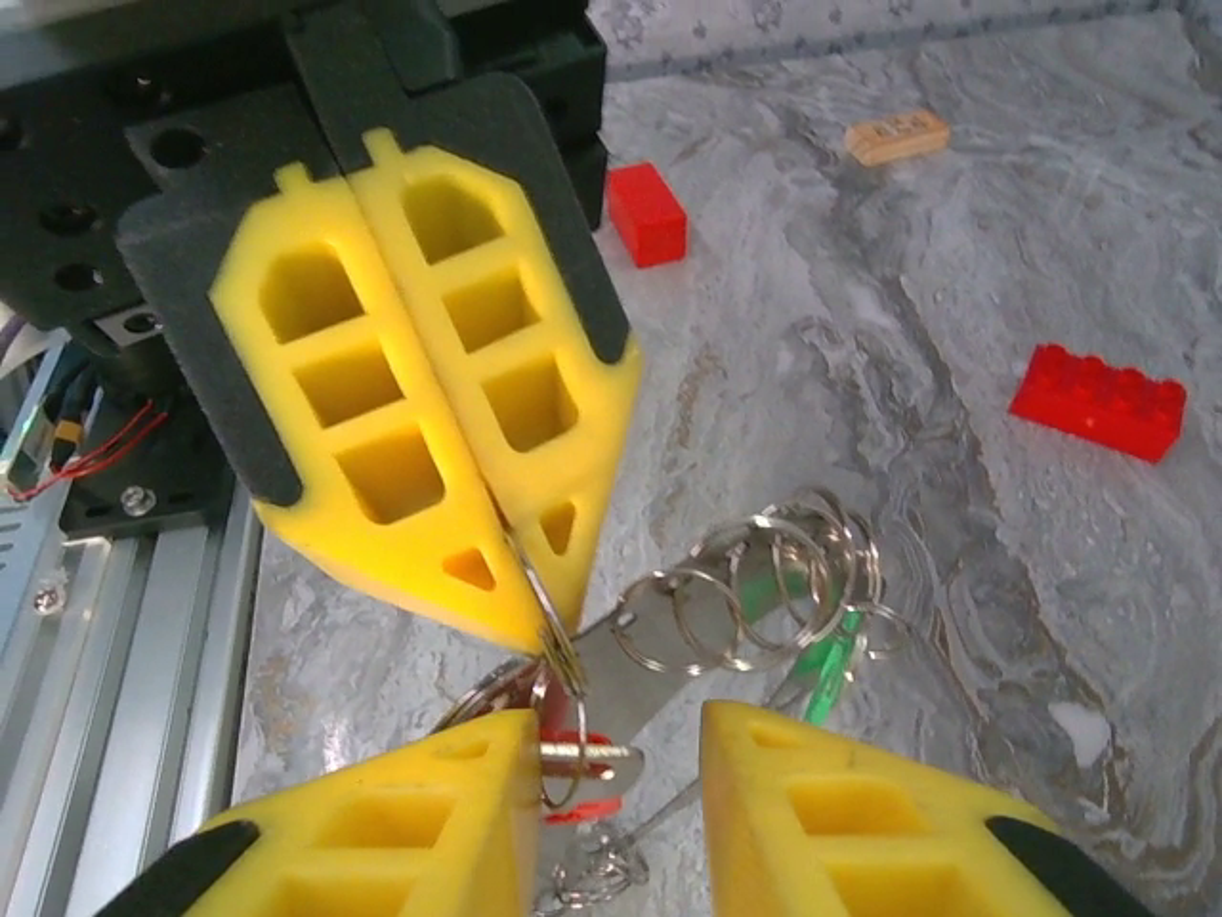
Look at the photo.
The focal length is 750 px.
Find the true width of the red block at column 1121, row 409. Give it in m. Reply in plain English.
0.033 metres or so.

